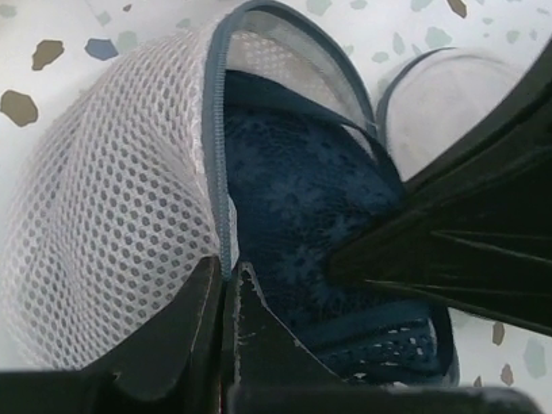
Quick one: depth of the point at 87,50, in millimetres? It's 253 millimetres away.
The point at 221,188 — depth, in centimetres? The point at 221,188 sits about 14.4 centimetres away.
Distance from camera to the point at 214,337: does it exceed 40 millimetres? Yes
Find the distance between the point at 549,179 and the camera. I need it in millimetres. About 146 millimetres from the camera.
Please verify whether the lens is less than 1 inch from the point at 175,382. No
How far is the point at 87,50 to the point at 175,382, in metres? Close to 0.225 metres.
